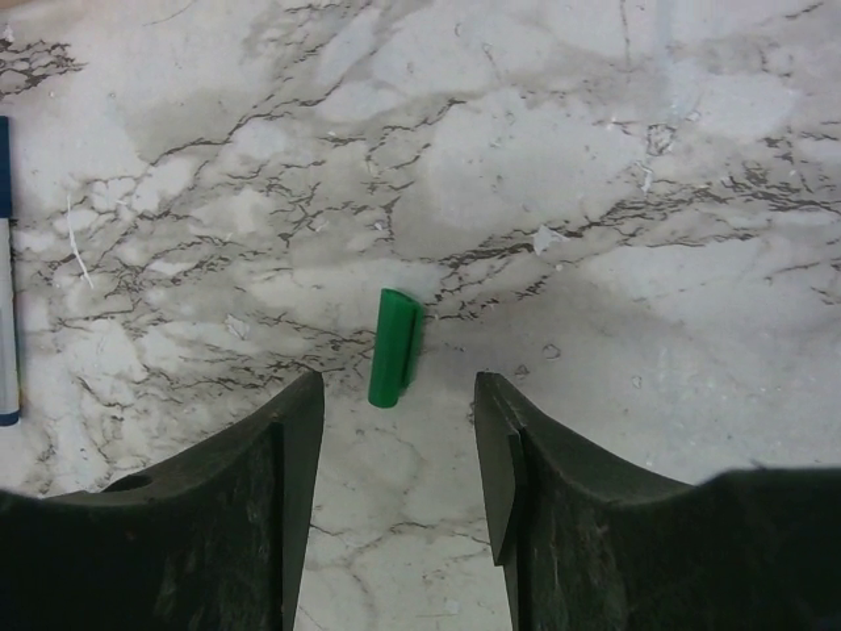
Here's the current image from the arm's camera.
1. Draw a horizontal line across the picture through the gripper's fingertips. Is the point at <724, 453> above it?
No.
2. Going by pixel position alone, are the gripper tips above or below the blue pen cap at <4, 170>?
Below.
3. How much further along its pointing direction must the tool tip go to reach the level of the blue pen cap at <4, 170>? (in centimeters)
About 10.6 cm.
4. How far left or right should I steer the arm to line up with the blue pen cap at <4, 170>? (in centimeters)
Left 16.7 cm.
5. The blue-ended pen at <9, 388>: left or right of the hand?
Left.
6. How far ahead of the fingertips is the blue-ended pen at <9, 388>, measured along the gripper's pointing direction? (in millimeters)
About 50 mm.
